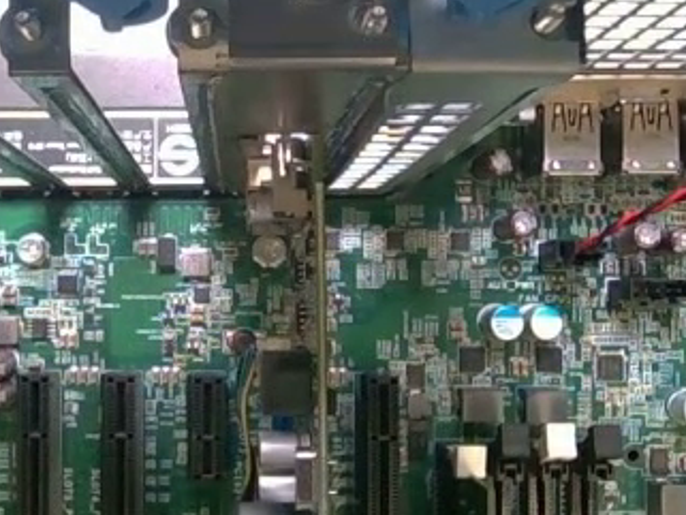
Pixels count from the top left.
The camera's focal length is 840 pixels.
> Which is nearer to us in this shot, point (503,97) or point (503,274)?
Point (503,97).
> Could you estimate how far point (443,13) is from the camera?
About 10.1cm.
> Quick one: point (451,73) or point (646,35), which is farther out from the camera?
Point (646,35).
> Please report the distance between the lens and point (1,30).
About 9.6cm.
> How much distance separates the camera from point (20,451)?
About 19.3cm.
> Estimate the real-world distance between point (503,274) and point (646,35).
About 7.1cm.
